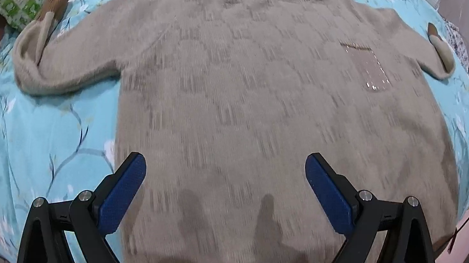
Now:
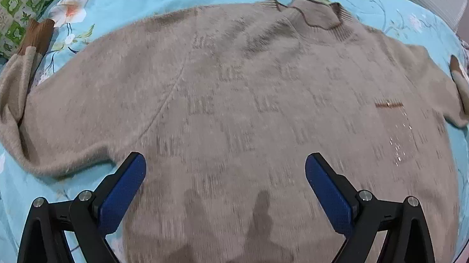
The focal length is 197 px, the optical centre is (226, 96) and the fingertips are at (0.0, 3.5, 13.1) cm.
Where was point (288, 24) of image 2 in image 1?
out of view
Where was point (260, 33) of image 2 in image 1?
out of view
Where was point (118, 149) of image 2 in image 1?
[124, 63]
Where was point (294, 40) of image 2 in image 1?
out of view
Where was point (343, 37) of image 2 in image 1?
out of view
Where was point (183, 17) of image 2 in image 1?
out of view
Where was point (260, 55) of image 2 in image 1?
[235, 6]
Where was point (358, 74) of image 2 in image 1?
[322, 22]
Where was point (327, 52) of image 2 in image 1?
[293, 6]
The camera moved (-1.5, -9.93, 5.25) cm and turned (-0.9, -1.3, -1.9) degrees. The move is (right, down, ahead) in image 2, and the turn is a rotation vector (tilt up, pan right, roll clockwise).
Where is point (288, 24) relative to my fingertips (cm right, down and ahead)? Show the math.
In image 1: out of view, so can't triangulate
Depth by eye ≈ 25.4 cm
Right of the camera ≈ 8.8 cm
Down from the camera ≈ -10.2 cm
Offset = (right, down, depth) - fingertips = (8.8, -10.2, 25.4) - (0.0, 3.5, 13.1) = (8.8, -13.7, 12.3) cm
Between the fingers? no
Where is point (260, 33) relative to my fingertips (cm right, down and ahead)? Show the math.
In image 1: out of view, so can't triangulate
Depth by eye ≈ 24.7 cm
Right of the camera ≈ 4.5 cm
Down from the camera ≈ -8.3 cm
Offset = (right, down, depth) - fingertips = (4.5, -8.3, 24.7) - (0.0, 3.5, 13.1) = (4.5, -11.8, 11.6) cm
Between the fingers? no
